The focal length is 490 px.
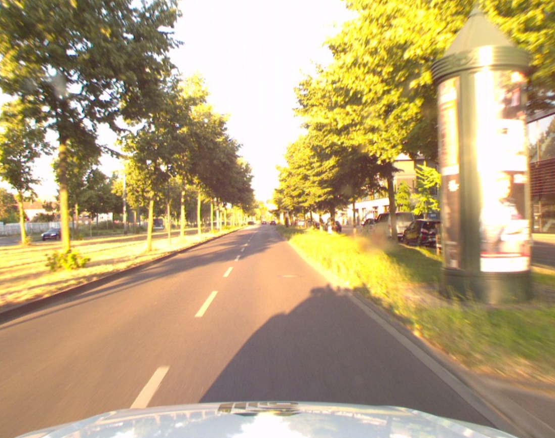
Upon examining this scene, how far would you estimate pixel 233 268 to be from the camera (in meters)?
16.6

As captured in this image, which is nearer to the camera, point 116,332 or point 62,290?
point 116,332

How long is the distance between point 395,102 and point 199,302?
8.20 metres

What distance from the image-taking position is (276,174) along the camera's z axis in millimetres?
42965

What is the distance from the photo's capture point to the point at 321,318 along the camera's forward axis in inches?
305

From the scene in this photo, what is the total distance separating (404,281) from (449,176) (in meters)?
3.10

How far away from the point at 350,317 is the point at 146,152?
16.7 meters

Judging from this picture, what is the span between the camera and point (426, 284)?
1112 centimetres

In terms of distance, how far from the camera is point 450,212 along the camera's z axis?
29.9 ft

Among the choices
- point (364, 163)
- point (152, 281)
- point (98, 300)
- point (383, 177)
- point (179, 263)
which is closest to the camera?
point (98, 300)

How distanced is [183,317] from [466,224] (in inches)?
196

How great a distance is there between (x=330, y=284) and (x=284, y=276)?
8.02 feet

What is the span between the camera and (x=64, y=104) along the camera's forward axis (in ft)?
46.2

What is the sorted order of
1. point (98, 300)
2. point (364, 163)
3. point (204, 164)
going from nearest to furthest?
point (98, 300), point (364, 163), point (204, 164)

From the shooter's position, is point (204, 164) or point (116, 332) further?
point (204, 164)

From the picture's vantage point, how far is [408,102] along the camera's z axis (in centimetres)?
1478

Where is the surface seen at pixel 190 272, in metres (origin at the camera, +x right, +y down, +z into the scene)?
(-2.72, 1.63, 15.02)

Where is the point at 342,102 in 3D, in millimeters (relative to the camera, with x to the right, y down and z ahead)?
(1854, -3365, 14453)

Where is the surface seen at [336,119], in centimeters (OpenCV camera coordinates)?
(167, -287, 1438)

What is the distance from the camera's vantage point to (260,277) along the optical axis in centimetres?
1344

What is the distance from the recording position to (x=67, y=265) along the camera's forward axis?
13.3 meters

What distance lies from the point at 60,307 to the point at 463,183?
299 inches

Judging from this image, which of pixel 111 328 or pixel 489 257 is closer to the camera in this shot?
pixel 111 328
